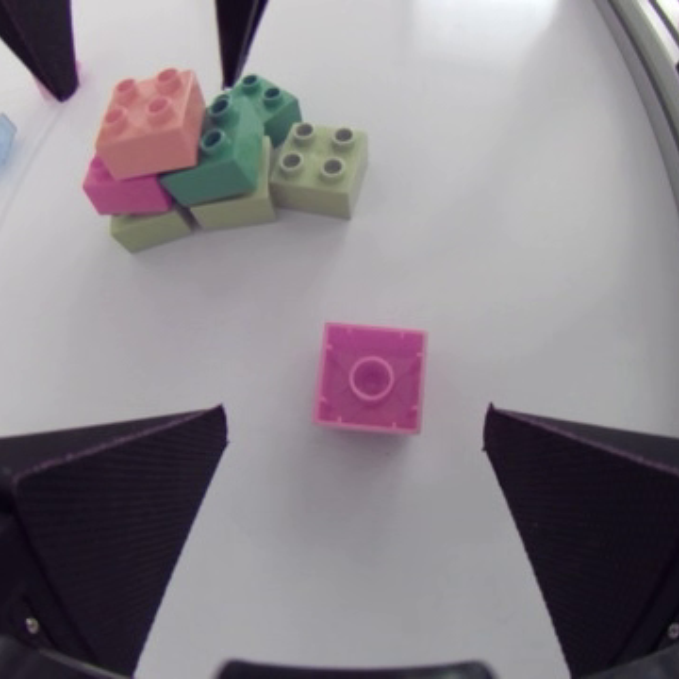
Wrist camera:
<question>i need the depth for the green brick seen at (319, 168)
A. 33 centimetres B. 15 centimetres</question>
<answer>B. 15 centimetres</answer>
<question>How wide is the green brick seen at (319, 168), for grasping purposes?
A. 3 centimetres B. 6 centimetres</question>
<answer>A. 3 centimetres</answer>
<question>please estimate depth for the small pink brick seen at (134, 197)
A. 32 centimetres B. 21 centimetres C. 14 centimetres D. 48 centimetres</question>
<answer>C. 14 centimetres</answer>
